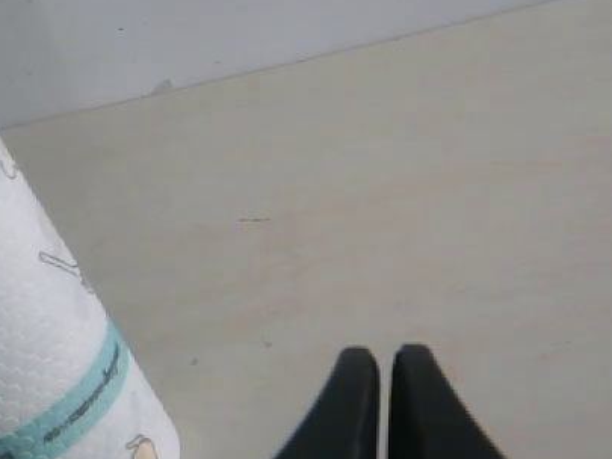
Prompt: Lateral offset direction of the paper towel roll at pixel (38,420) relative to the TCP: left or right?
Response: Looks like left.

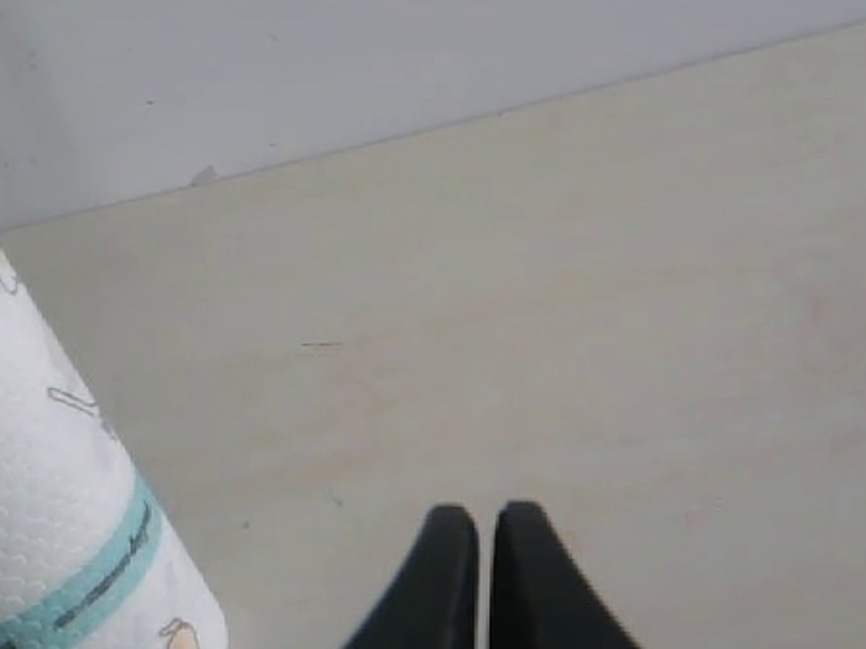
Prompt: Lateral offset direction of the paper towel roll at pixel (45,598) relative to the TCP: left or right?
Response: Looks like left.

